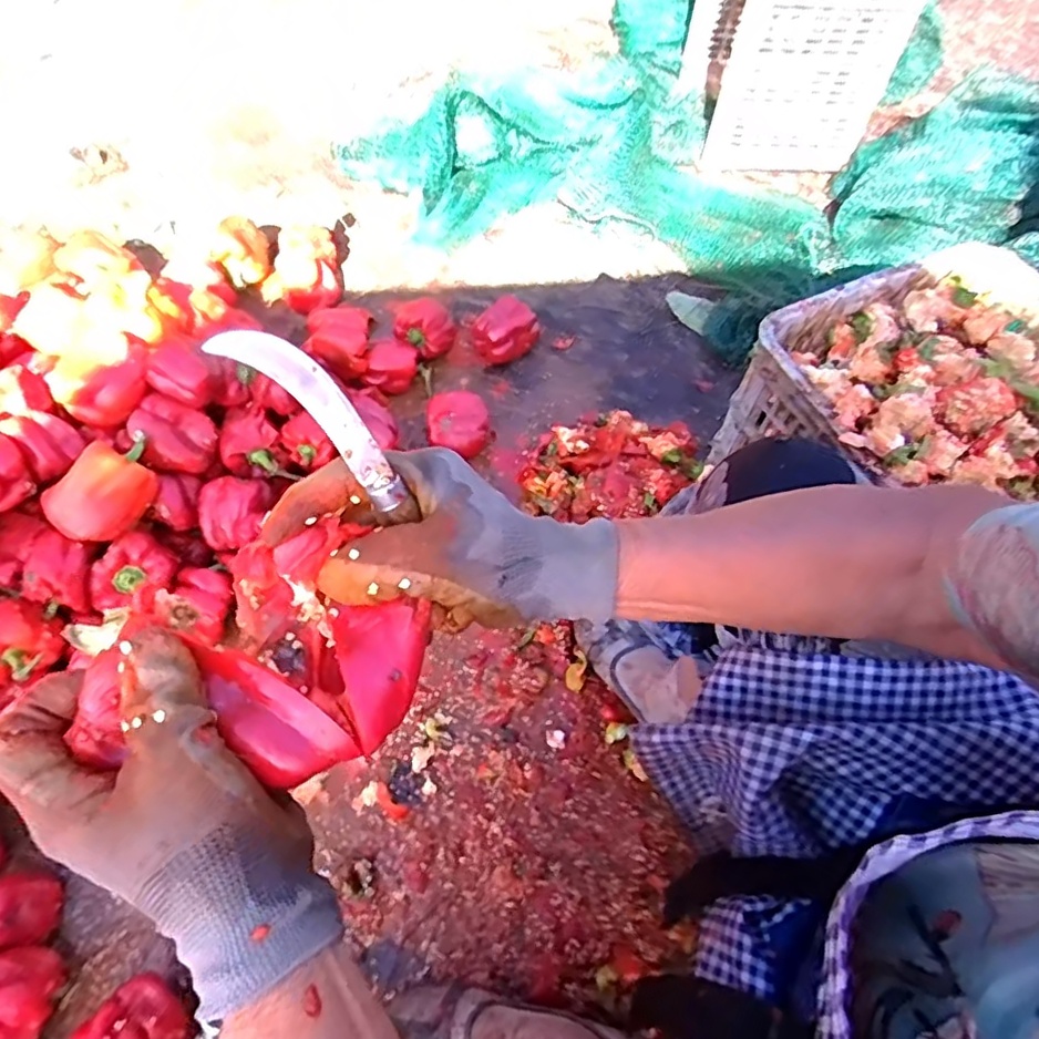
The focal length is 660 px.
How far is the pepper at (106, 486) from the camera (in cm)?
67.9
